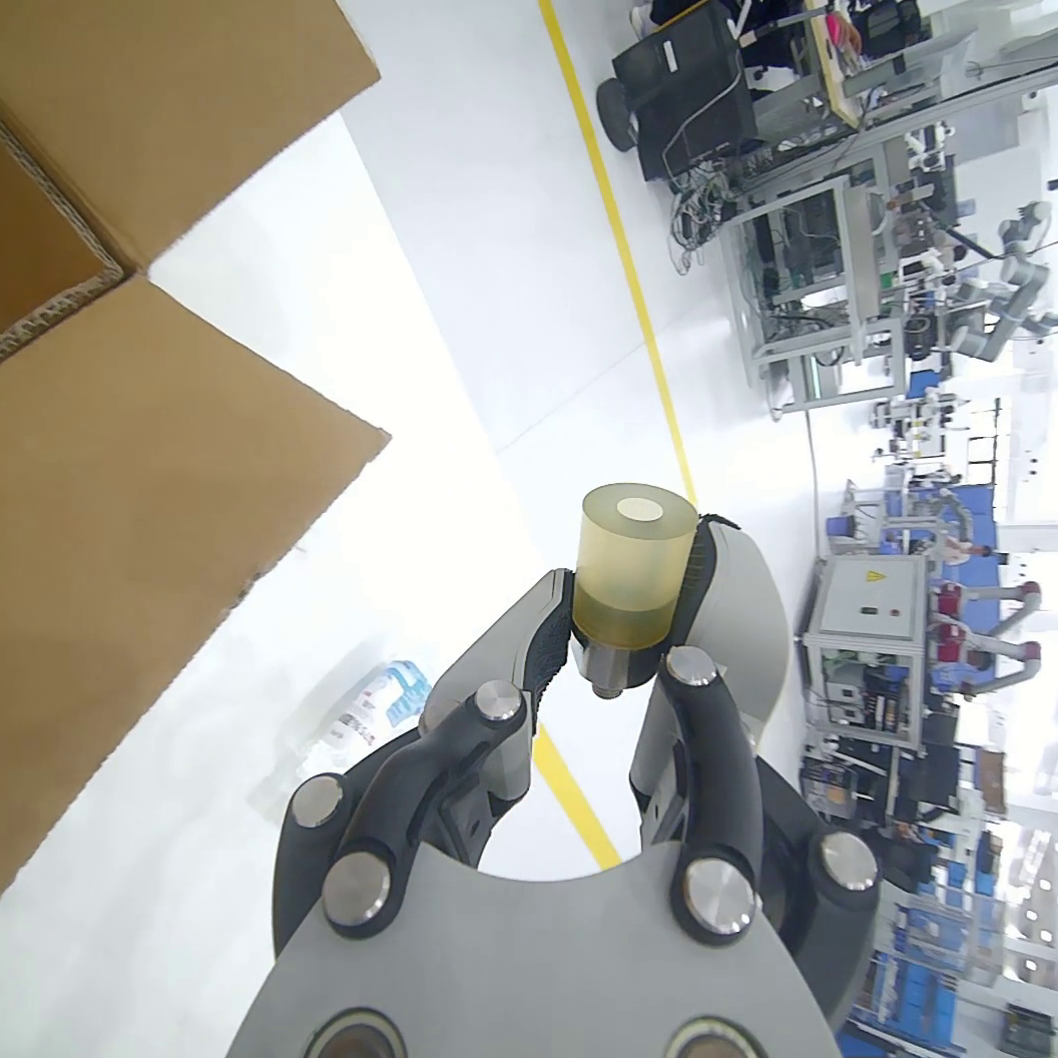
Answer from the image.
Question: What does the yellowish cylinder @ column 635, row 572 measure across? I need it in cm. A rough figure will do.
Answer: about 2 centimeters

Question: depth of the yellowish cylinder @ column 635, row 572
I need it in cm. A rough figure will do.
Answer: about 10 centimeters

